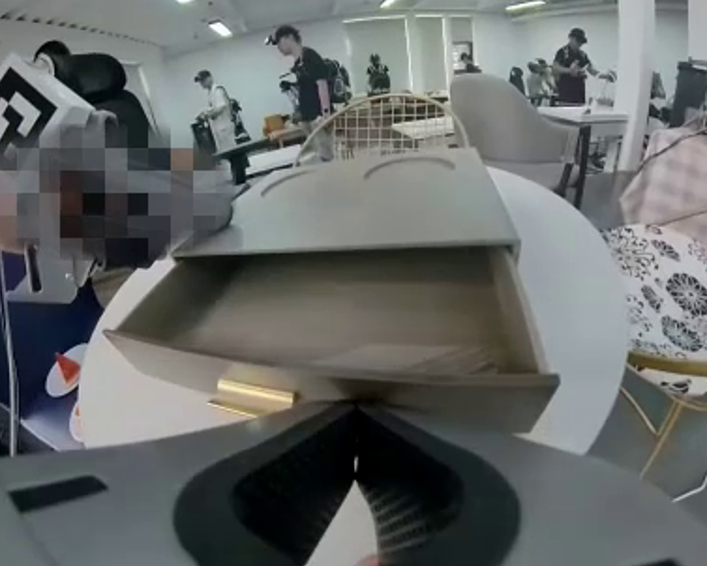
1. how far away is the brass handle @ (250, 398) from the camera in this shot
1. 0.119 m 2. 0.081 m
1
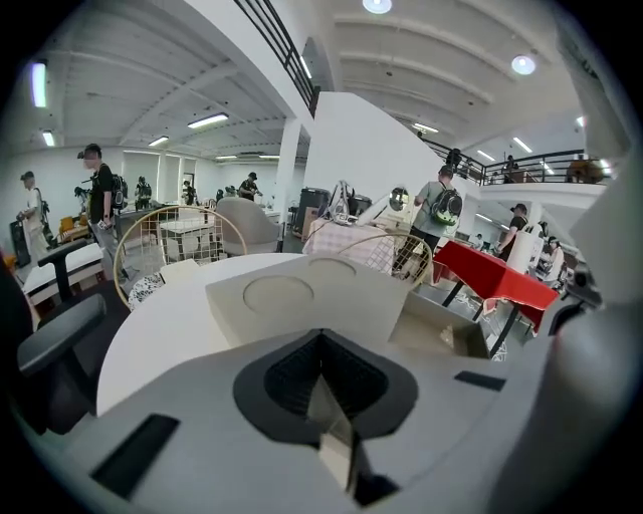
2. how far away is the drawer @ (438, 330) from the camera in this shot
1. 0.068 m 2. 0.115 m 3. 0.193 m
3
